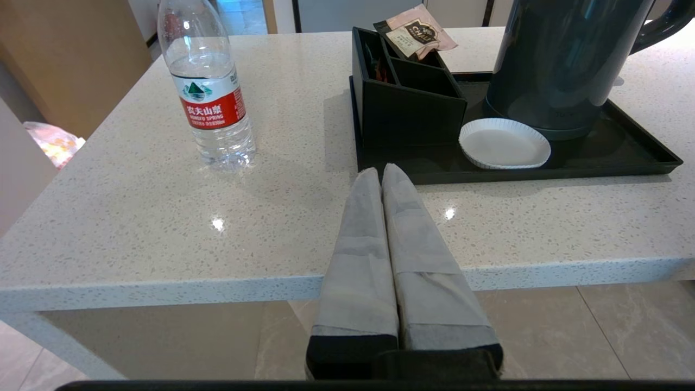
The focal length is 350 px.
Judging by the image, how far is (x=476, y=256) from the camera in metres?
0.319

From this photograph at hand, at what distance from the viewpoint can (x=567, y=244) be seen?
326 mm

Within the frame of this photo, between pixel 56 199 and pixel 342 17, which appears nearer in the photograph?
pixel 56 199

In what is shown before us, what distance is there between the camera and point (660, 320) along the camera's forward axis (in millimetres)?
1164

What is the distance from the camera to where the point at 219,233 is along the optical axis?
347 mm

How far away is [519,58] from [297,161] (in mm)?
289

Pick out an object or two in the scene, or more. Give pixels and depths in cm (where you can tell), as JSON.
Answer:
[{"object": "black kettle tray", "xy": [640, 158], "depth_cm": 40.6}, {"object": "water bottle", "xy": [208, 89]}, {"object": "black compartmented box", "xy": [405, 93], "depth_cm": 37.9}, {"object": "white coaster", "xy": [504, 143], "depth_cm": 43.1}, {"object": "tall glossy black kettle", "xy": [564, 59], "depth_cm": 38.0}]

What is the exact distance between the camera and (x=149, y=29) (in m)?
3.014

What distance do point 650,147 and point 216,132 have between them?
1.637ft

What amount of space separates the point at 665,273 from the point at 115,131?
0.660 meters

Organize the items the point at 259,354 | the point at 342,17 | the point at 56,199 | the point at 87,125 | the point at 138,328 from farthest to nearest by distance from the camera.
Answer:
the point at 87,125 > the point at 342,17 > the point at 259,354 > the point at 138,328 > the point at 56,199

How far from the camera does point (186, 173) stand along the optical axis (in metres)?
0.414

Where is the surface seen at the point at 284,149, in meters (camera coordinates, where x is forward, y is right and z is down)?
(0.442, -0.078, -0.065)

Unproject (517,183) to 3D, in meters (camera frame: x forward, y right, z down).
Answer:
(0.388, 0.189, -0.020)

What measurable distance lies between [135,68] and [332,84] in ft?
8.775

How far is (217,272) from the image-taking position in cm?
31.5

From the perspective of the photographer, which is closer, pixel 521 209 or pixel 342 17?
pixel 521 209

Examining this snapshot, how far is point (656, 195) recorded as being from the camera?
369mm
